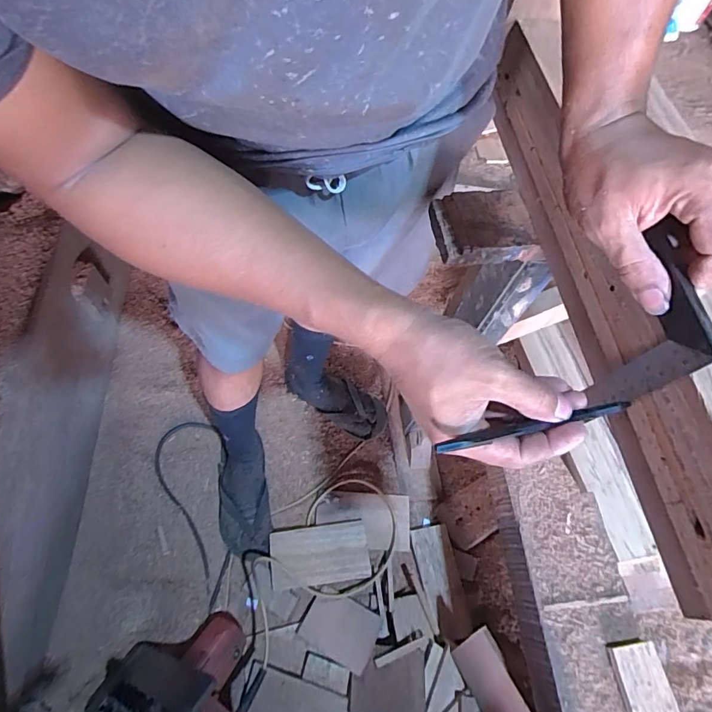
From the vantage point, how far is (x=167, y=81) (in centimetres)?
23.8

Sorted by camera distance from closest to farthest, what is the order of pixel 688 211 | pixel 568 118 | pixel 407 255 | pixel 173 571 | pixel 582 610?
pixel 688 211 → pixel 568 118 → pixel 407 255 → pixel 582 610 → pixel 173 571

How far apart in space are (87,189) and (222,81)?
0.11m

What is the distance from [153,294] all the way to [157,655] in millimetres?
777

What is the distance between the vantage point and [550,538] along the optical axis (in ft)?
2.44

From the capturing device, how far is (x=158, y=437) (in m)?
1.03

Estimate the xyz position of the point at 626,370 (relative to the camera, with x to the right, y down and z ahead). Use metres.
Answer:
(0.198, 0.009, 0.348)

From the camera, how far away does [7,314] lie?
2.330 feet

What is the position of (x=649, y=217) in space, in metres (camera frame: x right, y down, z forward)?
(0.187, -0.090, 0.295)

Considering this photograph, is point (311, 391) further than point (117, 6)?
Yes

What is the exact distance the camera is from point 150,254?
297mm

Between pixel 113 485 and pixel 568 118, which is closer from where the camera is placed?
pixel 568 118

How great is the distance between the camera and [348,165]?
1.246 ft

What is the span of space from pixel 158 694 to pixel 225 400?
472mm

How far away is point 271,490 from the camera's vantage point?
3.394 feet

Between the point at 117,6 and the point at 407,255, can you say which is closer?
the point at 117,6

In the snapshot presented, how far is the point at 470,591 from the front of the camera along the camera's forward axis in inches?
38.77

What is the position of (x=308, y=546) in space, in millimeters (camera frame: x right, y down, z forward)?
(-105, 397, 989)

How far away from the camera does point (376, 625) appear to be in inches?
35.80

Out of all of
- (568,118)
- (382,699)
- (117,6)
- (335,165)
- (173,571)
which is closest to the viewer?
(117,6)

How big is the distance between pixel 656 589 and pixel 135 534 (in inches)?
41.39

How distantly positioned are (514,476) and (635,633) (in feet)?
0.82

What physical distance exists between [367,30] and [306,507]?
96.0 centimetres
